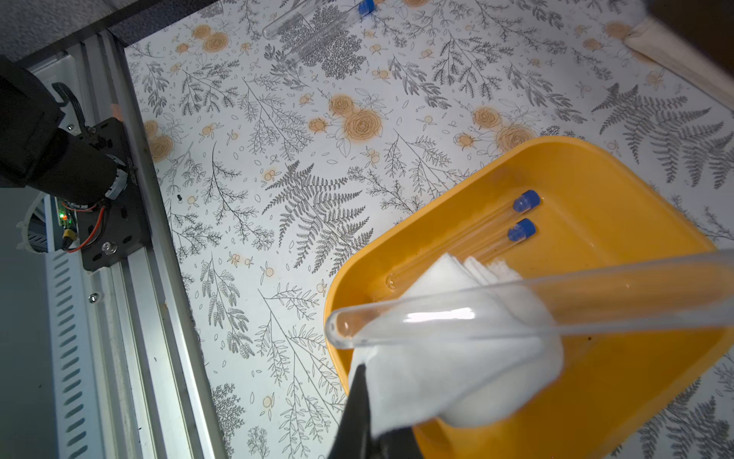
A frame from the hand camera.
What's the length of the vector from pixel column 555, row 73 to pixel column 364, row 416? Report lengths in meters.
0.346
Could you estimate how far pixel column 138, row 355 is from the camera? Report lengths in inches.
10.6
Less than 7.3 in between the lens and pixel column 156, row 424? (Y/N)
N
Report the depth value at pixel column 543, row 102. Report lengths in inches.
10.5
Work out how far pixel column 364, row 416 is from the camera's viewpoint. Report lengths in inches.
2.7
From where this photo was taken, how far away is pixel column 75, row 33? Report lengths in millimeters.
403
